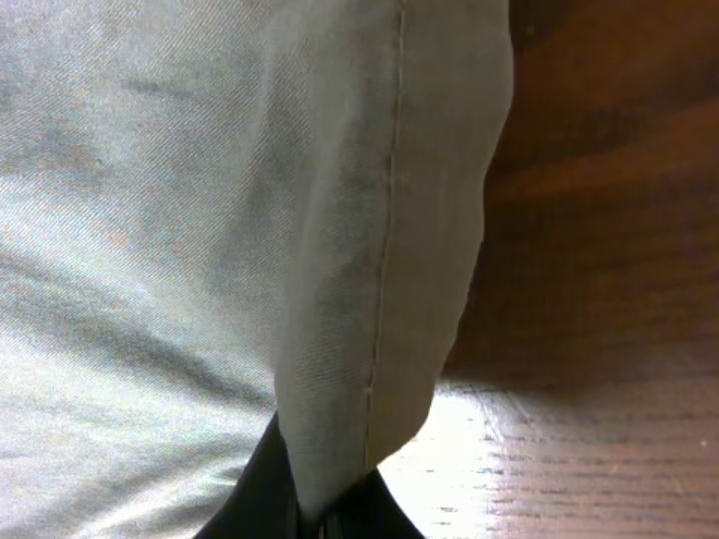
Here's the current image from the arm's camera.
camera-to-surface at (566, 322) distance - 9.2 cm
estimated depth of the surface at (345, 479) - 7.5 cm
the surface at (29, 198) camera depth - 11.0 cm
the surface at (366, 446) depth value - 8.1 cm
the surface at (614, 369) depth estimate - 9.2 cm
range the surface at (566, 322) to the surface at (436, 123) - 4.3 cm
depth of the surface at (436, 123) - 8.3 cm
